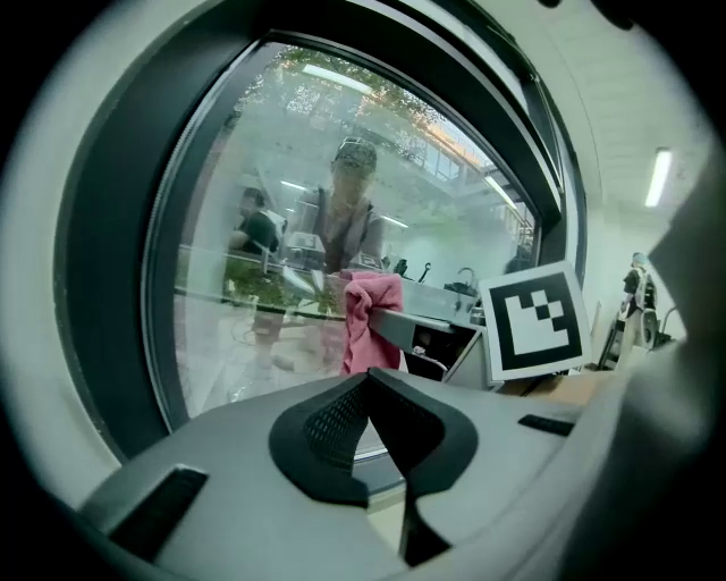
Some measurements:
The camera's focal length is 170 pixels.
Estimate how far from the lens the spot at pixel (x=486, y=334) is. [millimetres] I'd say 92 millimetres.
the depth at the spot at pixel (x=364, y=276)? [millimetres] The spot at pixel (x=364, y=276) sits about 177 millimetres away.
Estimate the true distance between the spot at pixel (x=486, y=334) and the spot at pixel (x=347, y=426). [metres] Just about 0.098 metres.
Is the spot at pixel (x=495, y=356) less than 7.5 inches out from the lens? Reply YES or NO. YES
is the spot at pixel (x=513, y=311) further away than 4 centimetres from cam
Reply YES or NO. YES
